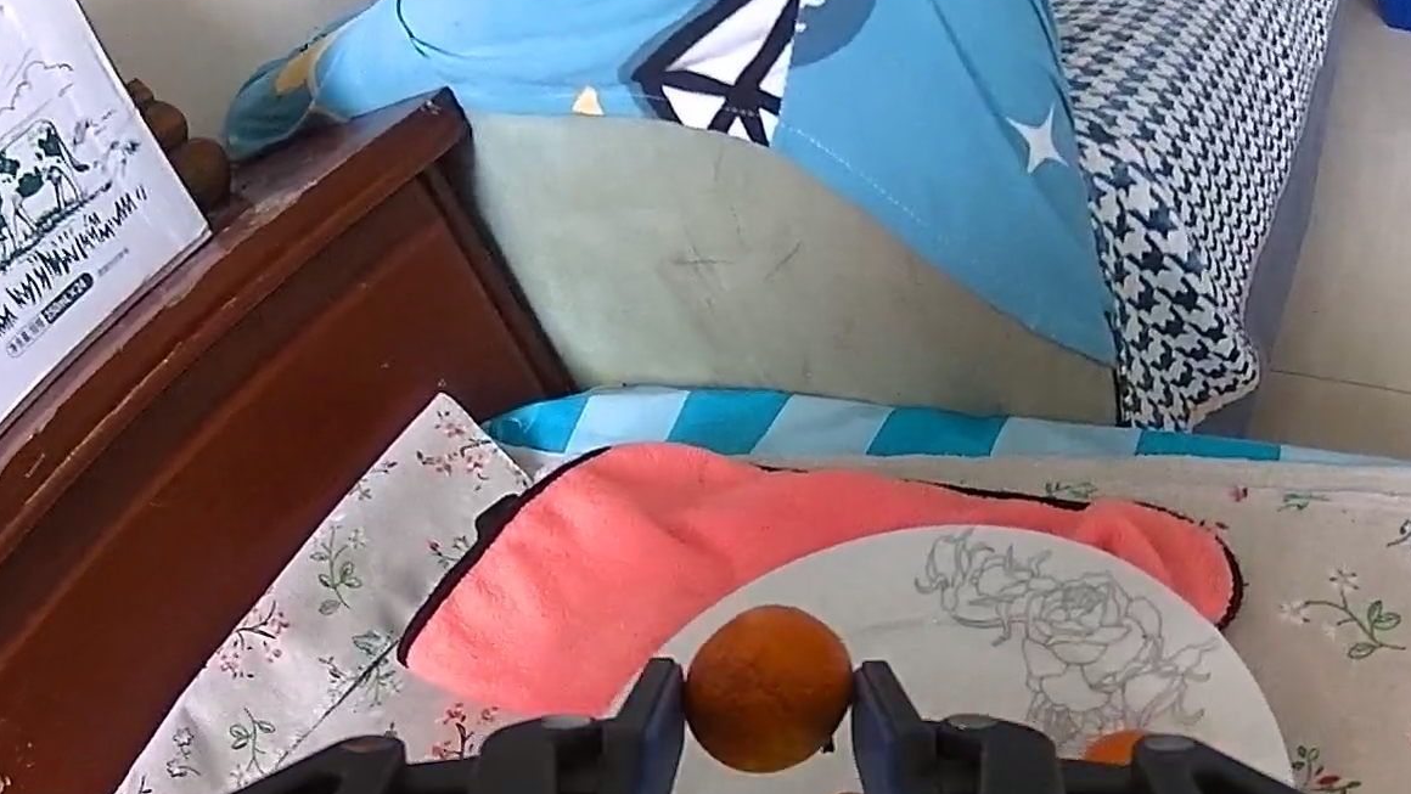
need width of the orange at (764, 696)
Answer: Approximately 0.027 m.
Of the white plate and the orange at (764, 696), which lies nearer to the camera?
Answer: Looks like the orange.
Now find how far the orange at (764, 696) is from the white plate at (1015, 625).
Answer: That's roughly 0.143 m.
